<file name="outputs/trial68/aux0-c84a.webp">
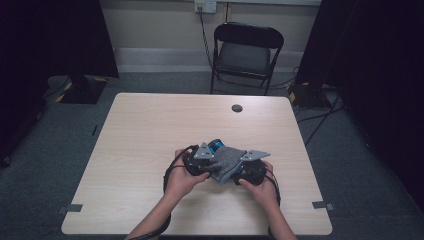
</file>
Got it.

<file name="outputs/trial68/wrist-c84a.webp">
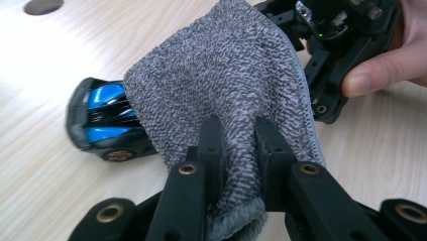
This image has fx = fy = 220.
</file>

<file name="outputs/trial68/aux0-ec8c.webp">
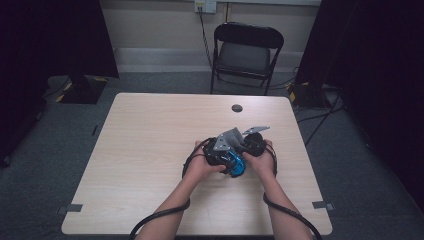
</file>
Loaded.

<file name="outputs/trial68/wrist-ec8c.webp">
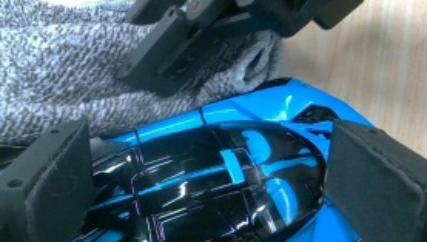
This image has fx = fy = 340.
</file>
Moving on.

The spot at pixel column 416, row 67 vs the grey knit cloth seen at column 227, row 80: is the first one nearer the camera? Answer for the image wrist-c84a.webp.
no
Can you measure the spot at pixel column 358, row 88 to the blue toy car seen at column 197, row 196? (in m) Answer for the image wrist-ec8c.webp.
0.104 m
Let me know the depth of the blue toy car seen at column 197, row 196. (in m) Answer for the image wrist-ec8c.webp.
0.094 m
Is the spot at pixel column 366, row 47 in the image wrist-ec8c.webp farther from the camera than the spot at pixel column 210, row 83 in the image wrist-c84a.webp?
yes
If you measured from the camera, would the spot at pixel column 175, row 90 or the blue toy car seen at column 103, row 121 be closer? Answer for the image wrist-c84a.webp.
the spot at pixel column 175, row 90
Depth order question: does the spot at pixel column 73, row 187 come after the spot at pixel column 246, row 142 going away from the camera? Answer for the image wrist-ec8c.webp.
no
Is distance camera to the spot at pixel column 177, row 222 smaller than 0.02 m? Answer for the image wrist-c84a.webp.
no
